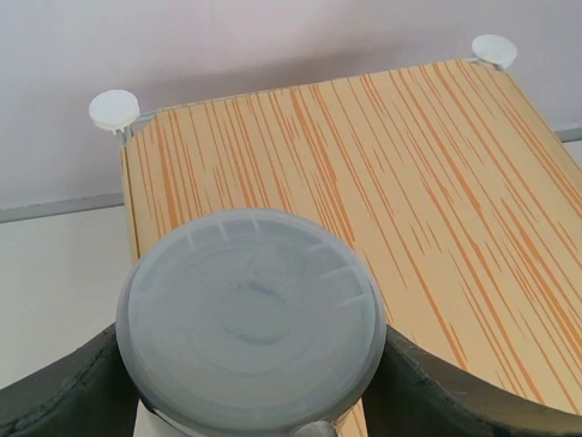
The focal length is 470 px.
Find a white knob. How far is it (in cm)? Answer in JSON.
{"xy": [114, 109], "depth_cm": 33.5}
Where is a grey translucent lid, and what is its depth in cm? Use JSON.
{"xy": [250, 318], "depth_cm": 11.0}
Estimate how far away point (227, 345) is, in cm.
10.6
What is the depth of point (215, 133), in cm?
33.6
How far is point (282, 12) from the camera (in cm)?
50.0
